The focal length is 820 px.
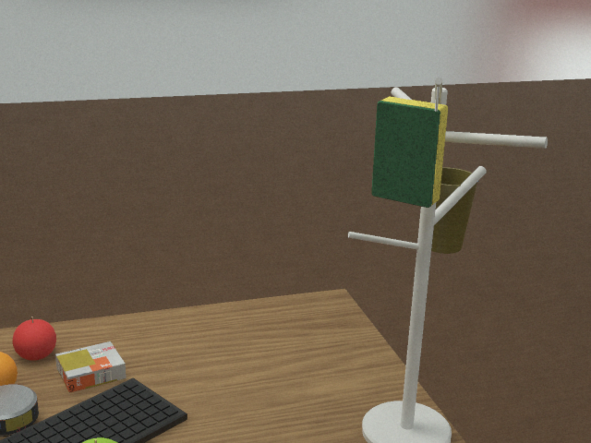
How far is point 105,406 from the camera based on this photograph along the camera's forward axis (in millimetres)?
1193

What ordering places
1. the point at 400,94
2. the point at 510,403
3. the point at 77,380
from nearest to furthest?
1. the point at 400,94
2. the point at 77,380
3. the point at 510,403

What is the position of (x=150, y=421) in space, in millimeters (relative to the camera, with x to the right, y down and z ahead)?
(-205, 284, 1163)

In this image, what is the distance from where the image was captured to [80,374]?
124.8 cm

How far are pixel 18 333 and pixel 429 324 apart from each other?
1.743 meters

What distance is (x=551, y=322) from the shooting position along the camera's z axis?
282.7cm

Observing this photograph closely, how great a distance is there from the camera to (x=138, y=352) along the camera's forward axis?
136.5 centimetres

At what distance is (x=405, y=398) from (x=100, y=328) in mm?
574

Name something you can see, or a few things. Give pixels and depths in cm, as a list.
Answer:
- sponge [409, 150]: 92.2 cm
- box [90, 366]: 126.7 cm

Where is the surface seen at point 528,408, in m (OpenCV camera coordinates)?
(0.669, 0.537, 2.353)

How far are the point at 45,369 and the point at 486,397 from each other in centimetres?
147.7

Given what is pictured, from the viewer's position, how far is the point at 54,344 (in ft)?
4.349

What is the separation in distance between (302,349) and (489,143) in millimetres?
561

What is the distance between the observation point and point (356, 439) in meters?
1.166

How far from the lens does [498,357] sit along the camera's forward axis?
2.604m

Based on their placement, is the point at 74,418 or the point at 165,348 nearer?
the point at 74,418

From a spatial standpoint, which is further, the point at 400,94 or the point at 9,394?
the point at 9,394

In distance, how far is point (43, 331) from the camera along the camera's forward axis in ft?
4.299
